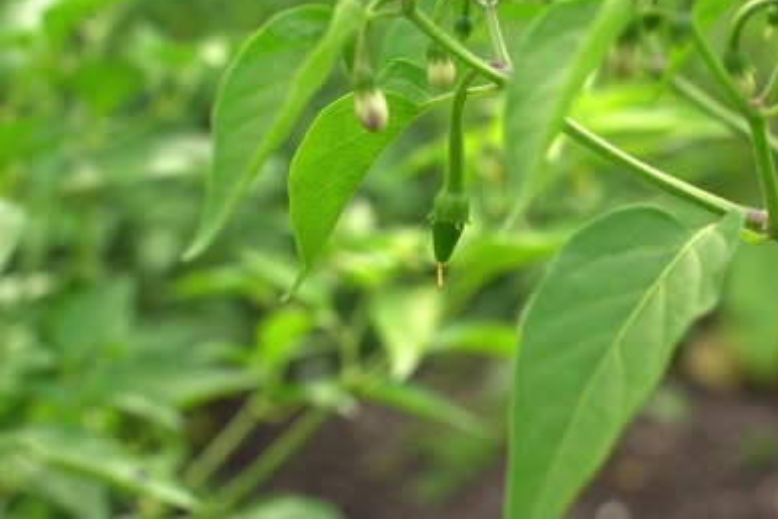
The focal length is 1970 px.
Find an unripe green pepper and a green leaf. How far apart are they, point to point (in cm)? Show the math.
Unripe green pepper: pixel (447, 222), depth ≈ 40.5 cm
Green leaf: pixel (268, 99), depth ≈ 34.7 cm
Difference across the image ≈ 3.7 cm
Depth difference = 40.5 - 34.7 = 5.8 cm
Distance = √(difference across the image² + depth difference²) = √(3.7² + 5.8²) = 6.9 cm
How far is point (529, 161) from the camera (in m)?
0.324
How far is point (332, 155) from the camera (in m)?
0.382
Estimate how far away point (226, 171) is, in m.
0.347
